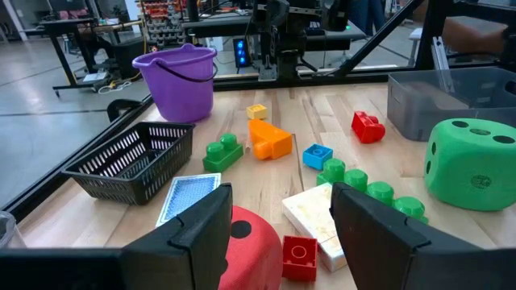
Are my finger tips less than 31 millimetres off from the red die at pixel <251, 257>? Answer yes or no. No
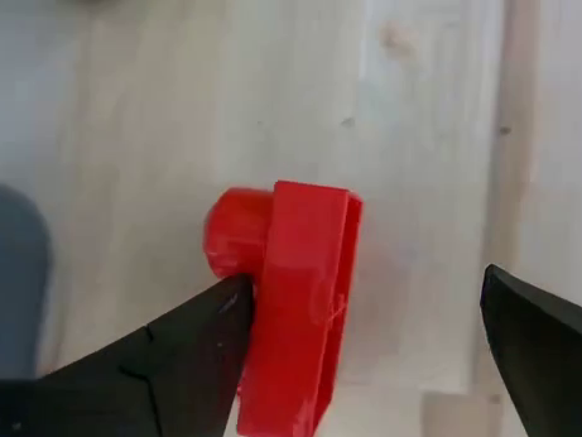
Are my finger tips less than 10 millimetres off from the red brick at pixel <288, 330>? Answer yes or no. No
